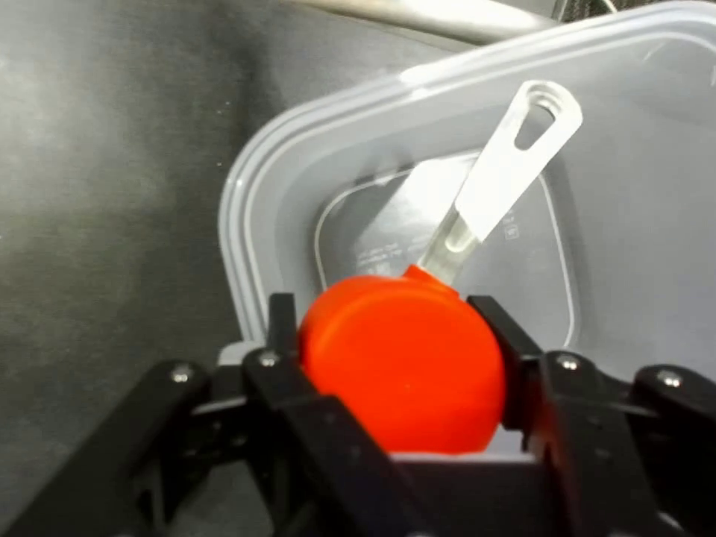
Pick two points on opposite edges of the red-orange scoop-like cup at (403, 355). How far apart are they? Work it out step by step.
Actual span ≈ 5.3 cm
Opposite edges: (329, 287), (491, 435)
Span in the image = sqrt((491 - 329)^2 + (435 - 287)^2) = 219 px
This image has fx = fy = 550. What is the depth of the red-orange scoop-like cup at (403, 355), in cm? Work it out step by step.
Distance from the camera = focal length * actual span / span in the image = 550 * 5.3 / 219 = 13.3 cm
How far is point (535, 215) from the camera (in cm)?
25.3
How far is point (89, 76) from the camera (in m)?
0.24
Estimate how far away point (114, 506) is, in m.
0.08
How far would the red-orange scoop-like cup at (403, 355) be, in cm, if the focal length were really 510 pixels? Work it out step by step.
Distance from the camera = focal length * actual span / span in the image = 510 * 5.3 / 219 = 12.3 cm
